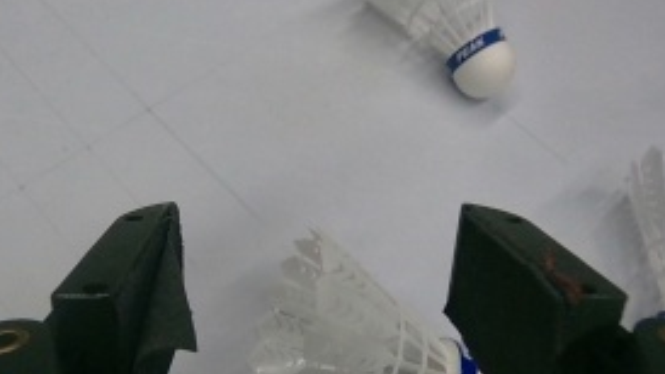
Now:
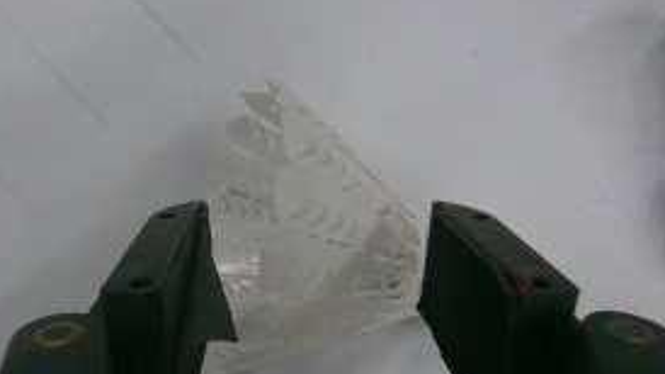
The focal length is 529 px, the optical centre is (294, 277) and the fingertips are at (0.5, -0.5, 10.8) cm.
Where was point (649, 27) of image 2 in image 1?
[603, 199]
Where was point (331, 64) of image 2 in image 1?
[359, 222]
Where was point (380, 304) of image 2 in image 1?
out of view
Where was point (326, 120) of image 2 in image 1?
[351, 254]
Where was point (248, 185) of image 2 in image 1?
[295, 308]
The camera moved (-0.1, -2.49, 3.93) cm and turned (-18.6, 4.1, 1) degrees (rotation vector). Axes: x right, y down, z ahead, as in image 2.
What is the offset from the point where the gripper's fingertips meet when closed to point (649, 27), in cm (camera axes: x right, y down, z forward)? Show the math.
Same point in image 1: (603, 199)
Lens distortion: small
Corrected for the turn = (603, 199) rotated by (18.6, -4.1, -1) degrees = (581, 9)
Disparity in x = 581 − 649 = -68 px
Pixels from centre = 581 − 294 = 287 px
Depth = (focal length × move right − pixels from centre × move ahead) ÷ disparity = (529 × (-0.1) − 287 × 3.93) ÷ (-68) = (-52.9 − 1127.91) ÷ (-68) = -1180.81 ÷ (-68) = 17.4 cm
Right of the camera = (x − centre x) × depth ÷ focal length = (649 − 294) × 17.4 ÷ 529 = 11.7 cm
Down from the camera = (y − centre y) × depth ÷ focal length = (27 − 277) × 17.4 ÷ 529 = -8.2 cm
Offset = (right, down, depth) − fingertips = (11.7, -8.2, 17.4) − (0.5, -0.5, 10.8) = (11.2, -7.7, 6.6) cm
Would closing now pinch that exact spot? no
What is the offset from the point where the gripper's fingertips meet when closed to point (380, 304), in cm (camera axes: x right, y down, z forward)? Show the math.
Same point in image 1: out of view, so can't triangulate
Depth by eye ≈ 12.2 cm
Right of the camera = (x − centre x) × depth ÷ focal length = (380 − 294) × 12.2 ÷ 529 = 2.0 cm
Down from the camera = (y − centre y) × depth ÷ focal length = (304 − 277) × 12.2 ÷ 529 = 0.6 cm
Offset = (right, down, depth) − fingertips = (2.0, 0.6, 12.2) − (0.5, -0.5, 10.8) = (1.5, 1.1, 1.4) cm
Would closing now pinch that exact spot? maybe
